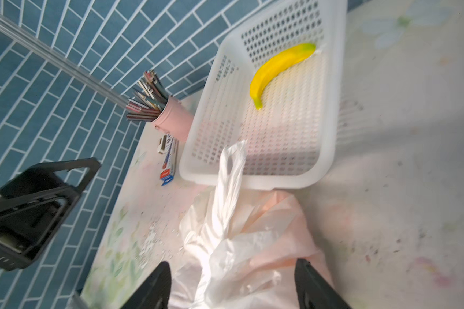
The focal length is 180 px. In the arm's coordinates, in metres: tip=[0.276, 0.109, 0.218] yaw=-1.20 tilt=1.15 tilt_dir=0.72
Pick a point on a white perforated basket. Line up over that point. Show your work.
White perforated basket: at (289, 132)
Going straight down, the gripper lands at: (324, 279)
Offset right in the image: about 0.001 m
Offset up in the image: about 0.227 m
Image right, in the arm's axes = (cos(yaw), sin(yaw)) = (cos(-1.20), sin(-1.20)) = (0.362, -0.932)
Image up, in the arm's axes = (-sin(yaw), cos(yaw)) = (0.932, 0.362)
Move = offset right * image right + offset up * image up = 0.001 * (0.362, -0.932) + 0.227 * (0.932, 0.362) = (0.212, 0.081) m
New position = tip + move = (0.276, 0.109) + (0.212, 0.081) = (0.488, 0.190) m
Distance to move = sqrt(0.212^2 + 0.081^2) = 0.227 m
Lined up to begin with (within 0.02 m)? 0.227 >= 0.02, so no
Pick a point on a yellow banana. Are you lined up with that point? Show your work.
Yellow banana: at (296, 54)
Going straight down, the gripper lands at: (324, 279)
Offset right in the image: about 0.058 m (measured parallel to the ground, though from here the point appears left of the landing spot)
Offset up in the image: about 0.375 m
Image right, in the arm's axes = (cos(yaw), sin(yaw)) = (cos(-1.20), sin(-1.20)) = (0.362, -0.932)
Image up, in the arm's axes = (-sin(yaw), cos(yaw)) = (0.932, 0.362)
Move = offset right * image right + offset up * image up = 0.058 * (0.362, -0.932) + 0.375 * (0.932, 0.362) = (0.370, 0.082) m
New position = tip + move = (0.276, 0.109) + (0.370, 0.082) = (0.646, 0.191) m
Distance to move = sqrt(0.370^2 + 0.082^2) = 0.379 m
Lined up (within 0.02 m)? 0.379 >= 0.02, so no
